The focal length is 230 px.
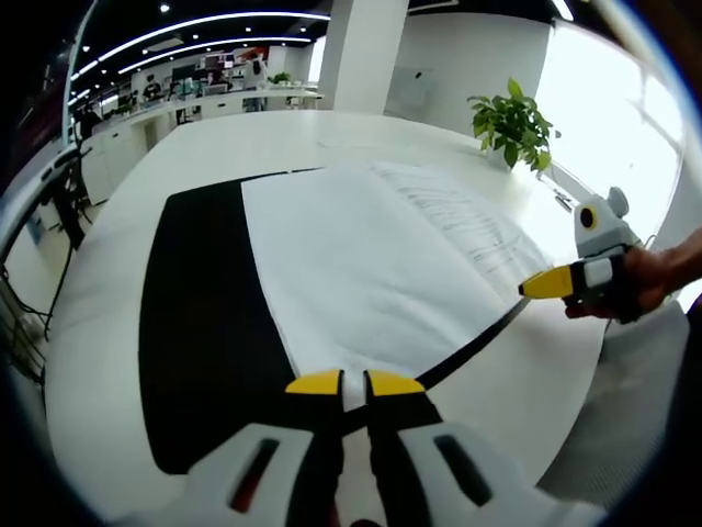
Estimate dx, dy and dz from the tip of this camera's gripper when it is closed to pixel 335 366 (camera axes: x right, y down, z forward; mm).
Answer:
(-15, 3, 14)

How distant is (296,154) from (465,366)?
403 millimetres

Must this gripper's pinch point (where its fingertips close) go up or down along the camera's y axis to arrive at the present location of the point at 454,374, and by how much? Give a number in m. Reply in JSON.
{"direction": "down", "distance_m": 0.019}

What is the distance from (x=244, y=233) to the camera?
0.671 feet

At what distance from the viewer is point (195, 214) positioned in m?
0.214

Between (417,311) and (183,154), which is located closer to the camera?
(417,311)

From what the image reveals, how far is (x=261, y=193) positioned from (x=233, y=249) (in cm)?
10.2

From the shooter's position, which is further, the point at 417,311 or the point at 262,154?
the point at 262,154

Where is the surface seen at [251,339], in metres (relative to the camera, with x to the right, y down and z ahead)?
(-0.066, 0.049, 0.134)

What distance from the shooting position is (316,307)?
0.158m

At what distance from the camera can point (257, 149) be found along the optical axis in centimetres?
38.0

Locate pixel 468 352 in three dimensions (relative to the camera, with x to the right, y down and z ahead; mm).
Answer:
(87, 67, 150)

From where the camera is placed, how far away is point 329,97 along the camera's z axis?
225.6 centimetres

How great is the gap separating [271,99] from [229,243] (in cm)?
490.0

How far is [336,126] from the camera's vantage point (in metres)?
0.600

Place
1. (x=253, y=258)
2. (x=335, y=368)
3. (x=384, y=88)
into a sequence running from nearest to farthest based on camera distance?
(x=335, y=368) → (x=253, y=258) → (x=384, y=88)

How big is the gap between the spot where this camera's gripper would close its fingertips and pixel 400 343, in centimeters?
4.3

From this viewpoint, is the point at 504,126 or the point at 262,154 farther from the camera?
the point at 504,126

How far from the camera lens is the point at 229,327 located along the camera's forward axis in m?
0.136

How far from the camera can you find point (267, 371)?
12.1cm

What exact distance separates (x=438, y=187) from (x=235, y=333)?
0.347 meters

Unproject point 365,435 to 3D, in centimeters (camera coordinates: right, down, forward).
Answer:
(0.7, 9.7, 10.4)

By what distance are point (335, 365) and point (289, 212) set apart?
6.53 inches

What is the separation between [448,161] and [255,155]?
18.00 inches

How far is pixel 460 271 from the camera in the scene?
0.665 feet

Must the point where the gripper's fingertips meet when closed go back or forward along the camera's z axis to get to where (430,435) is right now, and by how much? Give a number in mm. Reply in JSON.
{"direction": "back", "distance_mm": 66}

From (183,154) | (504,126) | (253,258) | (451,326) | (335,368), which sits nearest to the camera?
(335,368)
